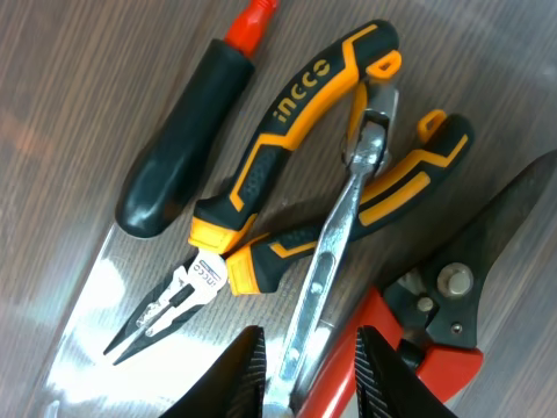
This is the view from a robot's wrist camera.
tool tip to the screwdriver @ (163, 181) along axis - 5 cm.
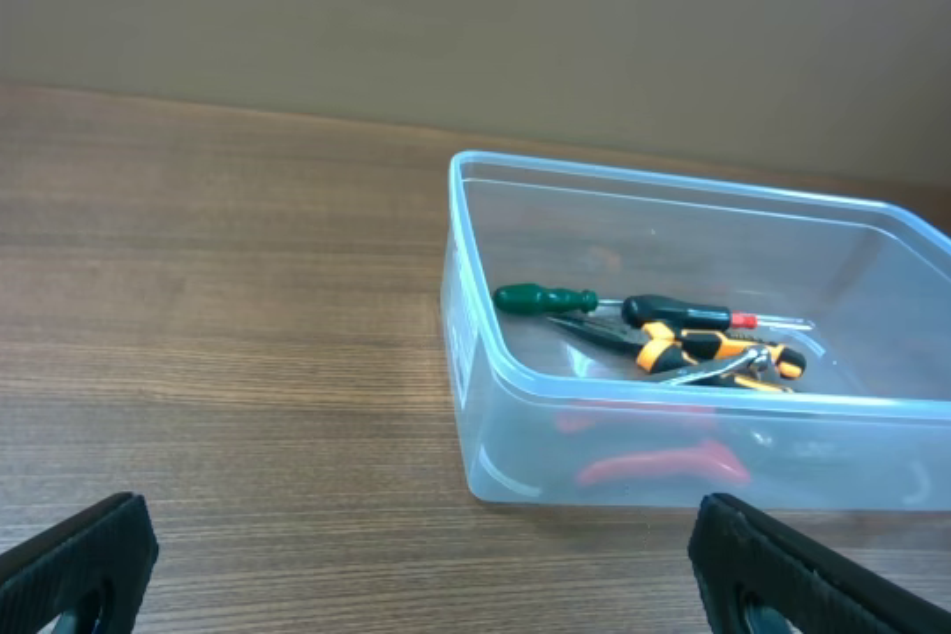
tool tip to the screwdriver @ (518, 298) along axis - 27 cm.
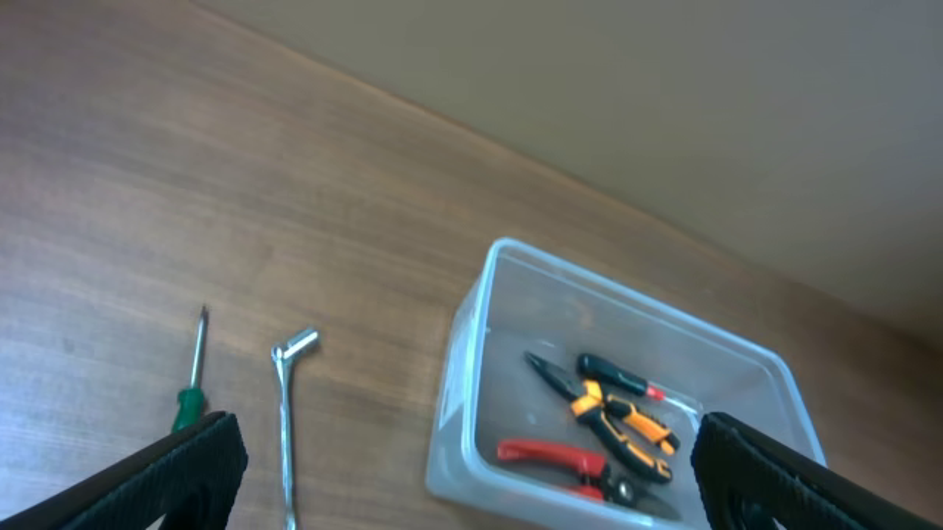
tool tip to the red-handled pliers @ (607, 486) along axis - 19 cm.
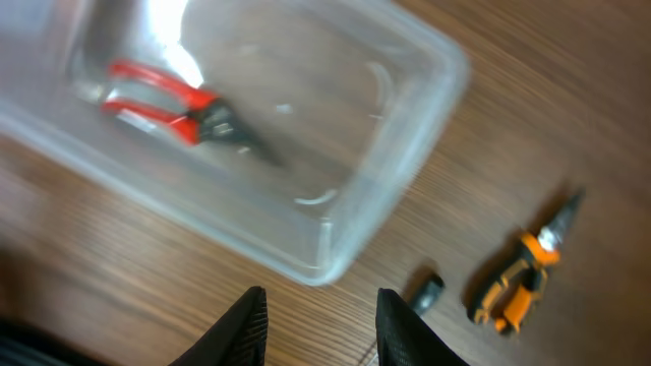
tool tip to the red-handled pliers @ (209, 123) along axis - 22 cm.
